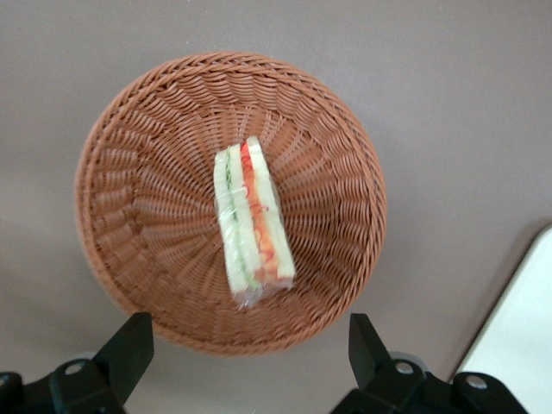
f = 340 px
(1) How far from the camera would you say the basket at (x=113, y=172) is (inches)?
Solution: 12.9 in
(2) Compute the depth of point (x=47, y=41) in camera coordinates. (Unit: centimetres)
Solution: 33.3 cm
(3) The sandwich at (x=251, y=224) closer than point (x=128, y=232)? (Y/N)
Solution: Y
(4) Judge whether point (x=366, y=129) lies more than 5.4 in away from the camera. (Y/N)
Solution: Y
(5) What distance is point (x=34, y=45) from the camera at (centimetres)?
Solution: 33.4 cm
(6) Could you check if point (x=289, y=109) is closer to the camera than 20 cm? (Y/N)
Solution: N
